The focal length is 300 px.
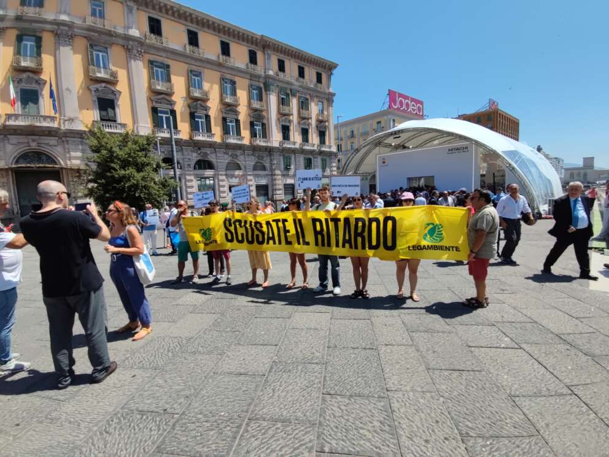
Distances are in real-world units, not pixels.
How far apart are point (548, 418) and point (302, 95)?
39.3 m

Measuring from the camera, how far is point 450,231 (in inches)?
168

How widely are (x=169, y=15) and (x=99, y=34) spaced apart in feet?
22.0

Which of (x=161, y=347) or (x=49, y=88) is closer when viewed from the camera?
(x=161, y=347)

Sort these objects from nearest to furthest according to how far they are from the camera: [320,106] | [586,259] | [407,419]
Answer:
[407,419] < [586,259] < [320,106]

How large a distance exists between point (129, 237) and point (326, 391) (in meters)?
2.78

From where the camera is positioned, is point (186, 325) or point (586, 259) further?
point (586, 259)

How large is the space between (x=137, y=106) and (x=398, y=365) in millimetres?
29207

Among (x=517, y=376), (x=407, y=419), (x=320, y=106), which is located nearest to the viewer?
(x=407, y=419)

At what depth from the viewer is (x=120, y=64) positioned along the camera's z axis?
24250mm

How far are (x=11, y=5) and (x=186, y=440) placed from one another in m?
31.2

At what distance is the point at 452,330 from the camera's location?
3.49m

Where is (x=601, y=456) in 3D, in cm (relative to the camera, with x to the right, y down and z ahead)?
(179, 137, 178)

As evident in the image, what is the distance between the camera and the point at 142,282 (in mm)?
3617

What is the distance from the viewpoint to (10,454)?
6.38ft

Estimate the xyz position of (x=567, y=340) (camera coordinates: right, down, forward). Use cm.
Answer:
(280, 119, 316)

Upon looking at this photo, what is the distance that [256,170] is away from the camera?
111ft

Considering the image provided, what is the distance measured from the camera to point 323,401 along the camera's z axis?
7.72 ft

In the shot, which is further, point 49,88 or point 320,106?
point 320,106

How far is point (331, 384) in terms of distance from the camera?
256 centimetres

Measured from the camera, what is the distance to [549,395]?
2326 mm

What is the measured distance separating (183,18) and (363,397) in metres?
34.5

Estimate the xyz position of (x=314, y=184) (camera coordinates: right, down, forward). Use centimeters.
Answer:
(39, -166, 1129)
